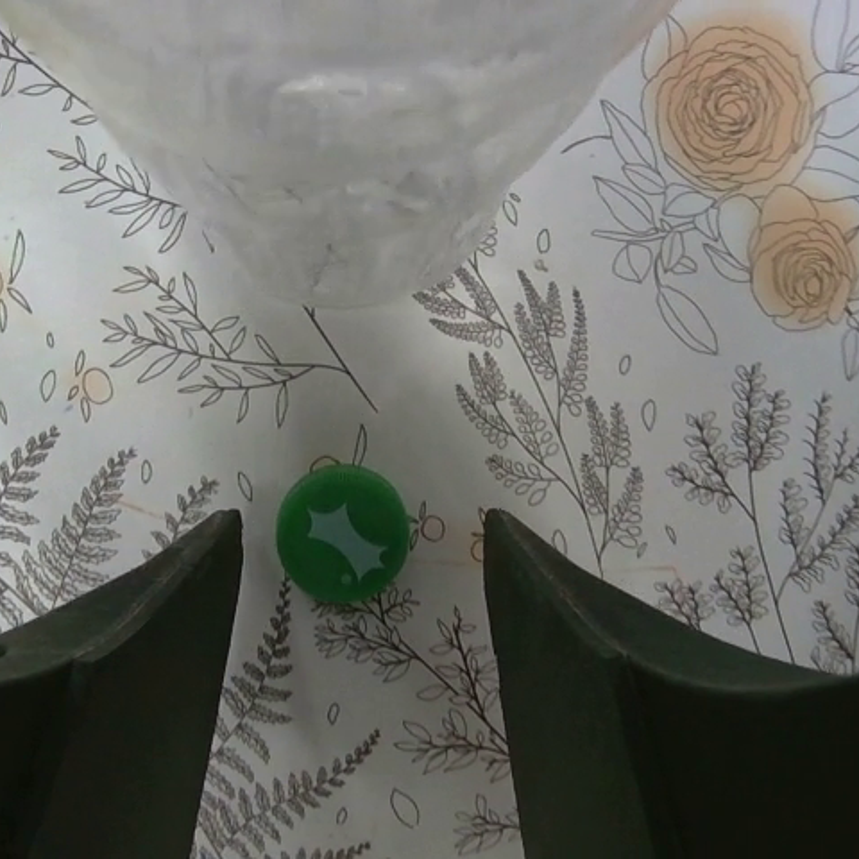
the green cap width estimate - 0.028 metres
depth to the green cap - 0.151 metres
